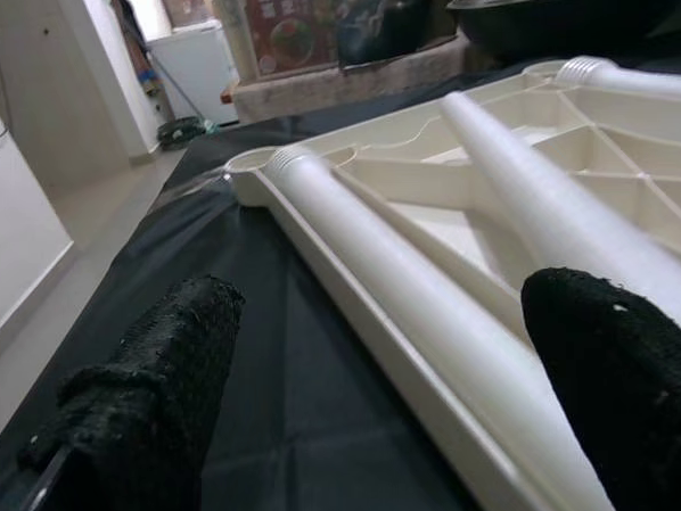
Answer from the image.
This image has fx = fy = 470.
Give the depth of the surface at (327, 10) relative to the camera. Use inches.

It's roughly 37.0 in from the lens.

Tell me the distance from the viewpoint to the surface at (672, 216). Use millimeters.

Its depth is about 221 mm.

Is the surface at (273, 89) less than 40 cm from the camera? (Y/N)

N

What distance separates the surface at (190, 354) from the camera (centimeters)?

Roughly 7.5 cm.

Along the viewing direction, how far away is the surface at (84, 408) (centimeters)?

5.9 cm.

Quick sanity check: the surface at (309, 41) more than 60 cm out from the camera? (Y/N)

Y

